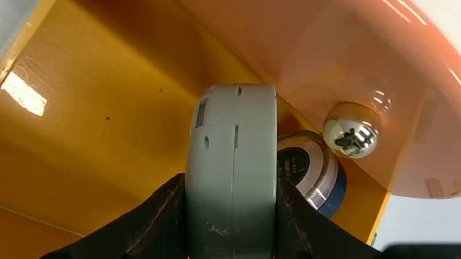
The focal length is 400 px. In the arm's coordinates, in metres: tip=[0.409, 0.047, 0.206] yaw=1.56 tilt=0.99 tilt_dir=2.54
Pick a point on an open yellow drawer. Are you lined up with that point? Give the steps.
Open yellow drawer: pixel (80, 92)
Going straight down, the gripper lands at: (133, 154)
Gap right in the picture ≈ -0.027 m
Gap up in the picture ≈ 0.034 m
Picture right, in the arm's axes = (cos(yaw), sin(yaw)) = (cos(1.56), sin(1.56)) = (0.011, 1.000)
Picture up, in the arm's axes = (-sin(yaw), cos(yaw)) = (-1.000, 0.011)
Move = gap right × picture right + gap up × picture up = -0.027 × (0.011, 1.000) + 0.034 × (-1.000, 0.011) = (-0.034, -0.027) m
Target = tip + move = (0.409, 0.047) + (-0.034, -0.027) = (0.375, 0.020) m
Length of the move = √((-0.034)² + (-0.027)²) = 0.043 m
Lined up (within 0.02 m)? 0.043 ≥ 0.02, so no
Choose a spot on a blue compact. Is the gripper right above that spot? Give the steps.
Blue compact: pixel (317, 175)
Going straight down, the gripper lands at: (133, 154)
Gap right in the picture ≈ 0.083 m
Gap up in the picture ≈ -0.013 m
Picture right, in the arm's axes = (cos(yaw), sin(yaw)) = (cos(1.56), sin(1.56)) = (0.011, 1.000)
Picture up, in the arm's axes = (-sin(yaw), cos(yaw)) = (-1.000, 0.011)
Move = gap right × picture right + gap up × picture up = 0.083 × (0.011, 1.000) + (-0.013) × (-1.000, 0.011) = (0.014, 0.083) m
Target = tip + move = (0.409, 0.047) + (0.014, 0.083) = (0.423, 0.130) m
Length of the move = √(0.014² + 0.083²) = 0.084 m
Lined up (within 0.02 m)? 0.084 ≥ 0.02, so no
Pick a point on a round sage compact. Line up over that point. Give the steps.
Round sage compact: pixel (231, 154)
Going straight down, the gripper lands at: (133, 154)
Gap right in the picture ≈ -0.015 m, ignoring height (the point only appears right of the landing spot because of the viewpoint)
Gap up in the picture ≈ 0.015 m
Picture right, in the arm's axes = (cos(yaw), sin(yaw)) = (cos(1.56), sin(1.56)) = (0.011, 1.000)
Picture up, in the arm's axes = (-sin(yaw), cos(yaw)) = (-1.000, 0.011)
Move = gap right × picture right + gap up × picture up = -0.015 × (0.011, 1.000) + 0.015 × (-1.000, 0.011) = (-0.015, -0.015) m
Target = tip + move = (0.409, 0.047) + (-0.015, -0.015) = (0.394, 0.032) m
Length of the move = √((-0.015)² + (-0.015)²) = 0.021 m
Already lined up (within 0.02 m)? 0.021 ≥ 0.02, so no
